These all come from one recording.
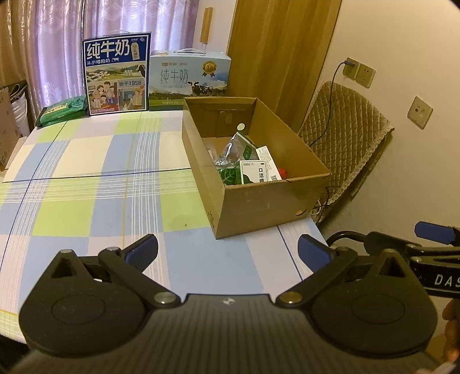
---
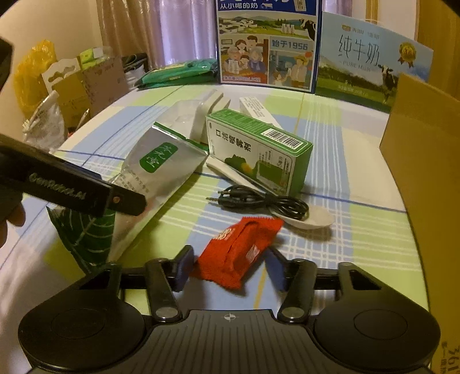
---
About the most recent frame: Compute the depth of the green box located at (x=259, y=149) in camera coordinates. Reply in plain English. 192 millimeters, roughly.
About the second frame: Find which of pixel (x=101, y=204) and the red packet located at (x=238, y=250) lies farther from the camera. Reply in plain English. Farther: the red packet located at (x=238, y=250)
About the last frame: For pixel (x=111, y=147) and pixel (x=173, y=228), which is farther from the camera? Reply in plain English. Pixel (x=111, y=147) is the more distant one.
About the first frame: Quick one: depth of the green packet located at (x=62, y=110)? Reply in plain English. 549 millimeters, roughly.
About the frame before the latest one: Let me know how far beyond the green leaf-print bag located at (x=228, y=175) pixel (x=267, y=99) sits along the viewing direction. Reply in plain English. I'd say 534 millimeters.
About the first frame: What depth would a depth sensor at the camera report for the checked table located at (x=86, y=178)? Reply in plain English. The camera is 430 millimeters from the checked table located at (x=86, y=178).
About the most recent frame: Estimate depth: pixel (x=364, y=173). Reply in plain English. Looks like 234 millimeters.
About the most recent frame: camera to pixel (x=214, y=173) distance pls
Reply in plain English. Roughly 241 millimeters.
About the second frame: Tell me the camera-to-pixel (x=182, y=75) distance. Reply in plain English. Around 454 millimeters.
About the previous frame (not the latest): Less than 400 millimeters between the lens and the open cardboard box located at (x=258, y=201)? yes
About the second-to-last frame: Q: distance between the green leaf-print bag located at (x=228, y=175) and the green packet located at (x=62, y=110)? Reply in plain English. The distance is about 642 millimeters.
